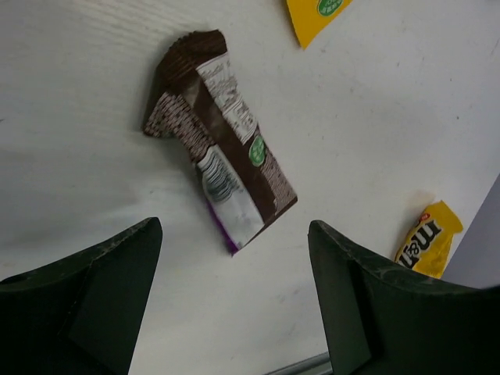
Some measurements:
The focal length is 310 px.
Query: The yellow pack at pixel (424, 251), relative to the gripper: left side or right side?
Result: Looks like right.
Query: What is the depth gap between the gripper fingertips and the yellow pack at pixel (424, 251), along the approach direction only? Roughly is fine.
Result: 7 centimeters more.
